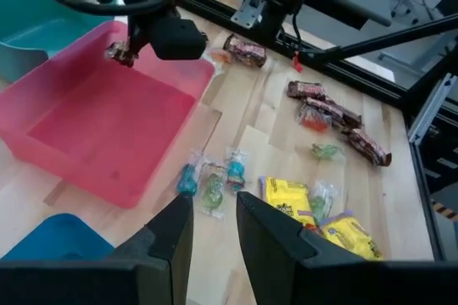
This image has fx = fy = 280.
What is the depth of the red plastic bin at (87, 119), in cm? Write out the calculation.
Physical size ≈ 19.6 cm
Opposite edges: (32, 70), (174, 139)
Size in pixels = √((174 − 32)² + (139 − 70)²) = 158 px
Distance = focal length × physical size ÷ size in pixels = 280 × 19.6 ÷ 158 = 34.7 cm
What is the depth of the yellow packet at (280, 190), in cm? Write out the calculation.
Physical size ≈ 7.5 cm
Opposite edges: (260, 179), (311, 209)
Size in pixels = √((311 − 260)² + (209 − 179)²) = 59 px
Distance = focal length × physical size ÷ size in pixels = 280 × 7.5 ÷ 59 = 35.6 cm
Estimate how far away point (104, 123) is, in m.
0.383
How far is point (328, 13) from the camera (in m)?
0.848
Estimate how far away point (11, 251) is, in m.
0.202
